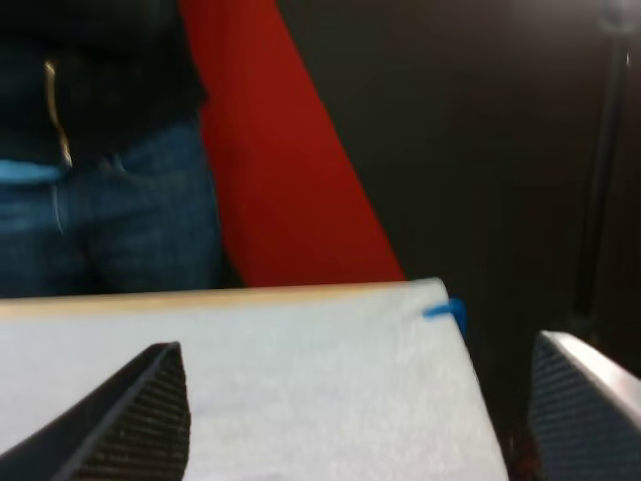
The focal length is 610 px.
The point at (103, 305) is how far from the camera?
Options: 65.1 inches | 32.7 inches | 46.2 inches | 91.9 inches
32.7 inches
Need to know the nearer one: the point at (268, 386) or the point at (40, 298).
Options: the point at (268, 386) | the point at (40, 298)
the point at (268, 386)
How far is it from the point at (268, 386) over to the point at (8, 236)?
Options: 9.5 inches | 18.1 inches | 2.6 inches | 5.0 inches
18.1 inches
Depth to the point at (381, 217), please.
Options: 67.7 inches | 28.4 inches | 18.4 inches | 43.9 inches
43.9 inches
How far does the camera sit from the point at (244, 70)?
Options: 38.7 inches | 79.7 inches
38.7 inches
